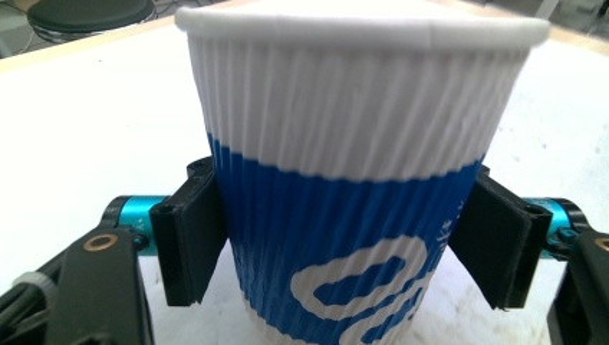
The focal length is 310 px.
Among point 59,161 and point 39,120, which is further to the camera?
point 39,120

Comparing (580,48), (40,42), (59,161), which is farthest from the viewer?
(40,42)

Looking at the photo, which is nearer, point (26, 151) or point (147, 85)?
point (26, 151)

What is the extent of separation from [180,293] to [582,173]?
0.729 ft

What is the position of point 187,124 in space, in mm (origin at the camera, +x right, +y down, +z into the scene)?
(-73, -30, 193)

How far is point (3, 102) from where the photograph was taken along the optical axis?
0.653 ft

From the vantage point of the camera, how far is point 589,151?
0.639 ft

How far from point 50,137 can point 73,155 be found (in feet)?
0.084

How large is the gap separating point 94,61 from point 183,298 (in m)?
0.243

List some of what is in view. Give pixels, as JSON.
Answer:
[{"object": "single paper cup", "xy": [359, 173]}]

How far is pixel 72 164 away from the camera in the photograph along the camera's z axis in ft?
0.544

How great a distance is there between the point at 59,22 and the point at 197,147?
892 millimetres

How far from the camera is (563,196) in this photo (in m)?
0.167

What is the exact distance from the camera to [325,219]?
5.8 cm

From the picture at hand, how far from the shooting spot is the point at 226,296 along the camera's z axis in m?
0.122

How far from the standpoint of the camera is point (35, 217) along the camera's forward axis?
5.58 inches

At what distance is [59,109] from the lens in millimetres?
197

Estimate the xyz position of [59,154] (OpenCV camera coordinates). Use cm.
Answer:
(-13.5, -1.0, 17.0)
